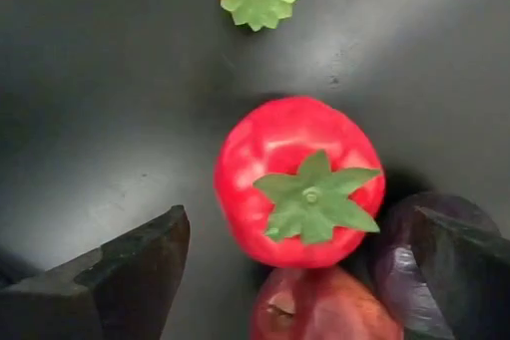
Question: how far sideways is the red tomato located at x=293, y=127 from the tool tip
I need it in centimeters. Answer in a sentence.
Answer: To be in line with the red tomato located at x=293, y=127, the fingertips should slide 0.2 centimetres left.

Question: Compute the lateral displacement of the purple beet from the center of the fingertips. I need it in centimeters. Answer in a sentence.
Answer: The horizontal offset in the image from the tool tip to the purple beet is 4.3 centimetres right.

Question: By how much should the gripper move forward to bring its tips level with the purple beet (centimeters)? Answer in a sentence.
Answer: The axial distance from the jaws to the purple beet is 1.3 centimetres.

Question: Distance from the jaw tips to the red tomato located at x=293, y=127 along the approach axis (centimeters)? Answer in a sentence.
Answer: Measured along the approach axis, the fingertips are short of the red tomato located at x=293, y=127 by 1.5 centimetres.

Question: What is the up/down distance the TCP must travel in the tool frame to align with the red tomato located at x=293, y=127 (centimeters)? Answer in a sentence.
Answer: In the tool frame, the up-or-down offset from the tool line to the red tomato located at x=293, y=127 is 2.8 centimetres up.

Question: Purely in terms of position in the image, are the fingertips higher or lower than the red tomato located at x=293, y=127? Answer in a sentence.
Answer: The fingertips are lower in the image.

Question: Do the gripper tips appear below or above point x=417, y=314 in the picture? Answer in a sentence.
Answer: In the picture, the gripper tips are above point x=417, y=314.

